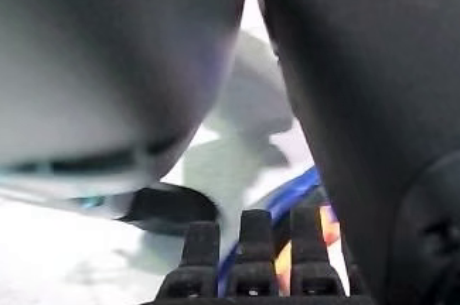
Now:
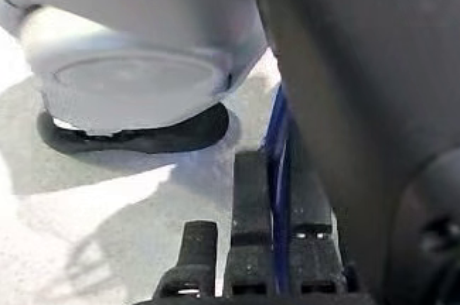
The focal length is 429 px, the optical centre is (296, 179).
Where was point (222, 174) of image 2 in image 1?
hidden
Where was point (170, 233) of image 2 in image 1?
out of view
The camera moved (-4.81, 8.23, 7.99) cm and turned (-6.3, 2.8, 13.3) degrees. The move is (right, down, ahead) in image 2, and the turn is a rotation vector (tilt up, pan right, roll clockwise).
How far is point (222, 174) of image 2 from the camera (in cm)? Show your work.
Same point in image 1: hidden, so can't triangulate
Estimated depth ~ 47.4 cm
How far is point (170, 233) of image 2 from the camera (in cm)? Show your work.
Same point in image 1: out of view, so can't triangulate
Estimated depth ~ 45.5 cm
